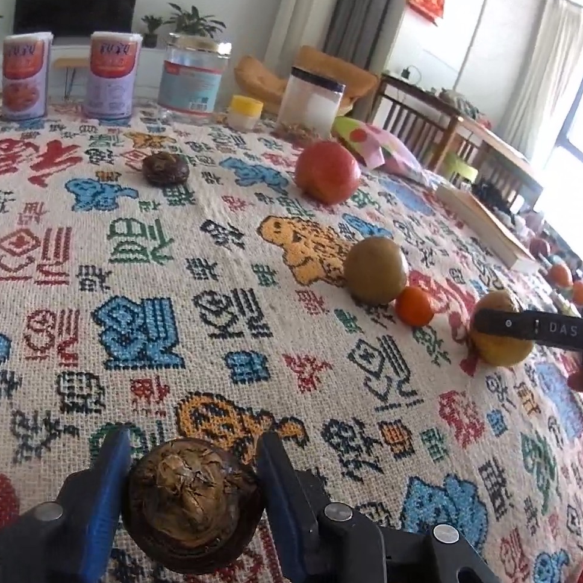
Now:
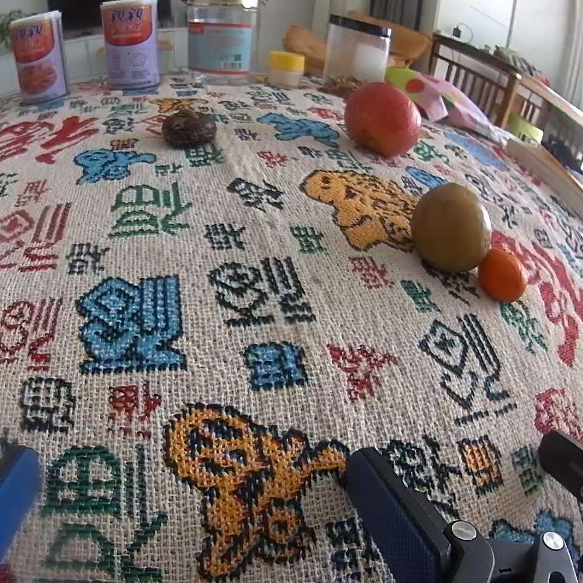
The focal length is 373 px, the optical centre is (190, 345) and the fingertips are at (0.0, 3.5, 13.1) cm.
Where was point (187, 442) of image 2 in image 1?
[192, 418]
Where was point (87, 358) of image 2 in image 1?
[108, 357]
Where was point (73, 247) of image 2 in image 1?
[80, 268]
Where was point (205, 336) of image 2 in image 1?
[195, 345]
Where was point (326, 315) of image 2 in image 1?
[280, 333]
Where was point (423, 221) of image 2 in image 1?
[354, 265]
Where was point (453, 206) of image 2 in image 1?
[378, 255]
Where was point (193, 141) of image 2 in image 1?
[170, 182]
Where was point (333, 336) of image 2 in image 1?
[286, 348]
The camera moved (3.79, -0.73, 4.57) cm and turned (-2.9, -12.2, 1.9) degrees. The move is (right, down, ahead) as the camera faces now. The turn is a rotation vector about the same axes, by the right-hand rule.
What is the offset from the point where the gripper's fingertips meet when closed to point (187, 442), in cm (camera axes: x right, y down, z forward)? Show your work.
In image 1: (192, 418)
Lens distortion: small
With the camera's turn undone = (192, 418) rotated by (2.9, 12.2, -1.9) degrees = (275, 399)
Parallax in x = 275 − 187 = 88 px
Pixels from centre = 275 − 190 = 85 px
Depth = (focal length × move right − pixels from centre × move ahead) / parallax = (373 × 3.79 − 85 × 4.57) / 88 = (1413.67 − 388.45) / 88 = 1025.22 / 88 = 11.7 cm
Right of the camera = (x − centre x) × depth / focal length = (187 − 190) × 11.7 / 373 = -0.1 cm
Down from the camera = (y − centre y) × depth / focal length = (442 − 345) × 11.7 / 373 = 3.0 cm
Offset = (right, down, depth) − fingertips = (-0.1, 3.0, 11.7) − (0.0, 3.5, 13.1) = (-0.1, -0.5, -1.4) cm
Would closing now pinch that exact spot? yes
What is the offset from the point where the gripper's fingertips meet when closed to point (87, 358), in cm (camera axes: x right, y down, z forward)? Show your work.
In image 1: (108, 357)
Lens distortion: small
With the camera's turn undone = (108, 357) rotated by (2.9, 12.2, -1.9) degrees = (189, 339)
Parallax in x = 189 − 87 = 102 px
Pixels from centre = 189 − 190 = -1 px
Depth = (focal length × move right − pixels from centre × move ahead) / parallax = (373 × 3.79 − (-1) × 4.57) / 102 = (1413.67 − (-4.57)) / 102 = 1418.24 / 102 = 13.9 cm
Right of the camera = (x − centre x) × depth / focal length = (87 − 190) × 13.9 / 373 = -3.8 cm
Down from the camera = (y − centre y) × depth / focal length = (358 − 345) × 13.9 / 373 = 0.5 cm
Offset = (right, down, depth) − fingertips = (-3.8, 0.5, 13.9) − (0.0, 3.5, 13.1) = (-3.8, -3.0, 0.8) cm
Would closing now pinch that exact spot? no
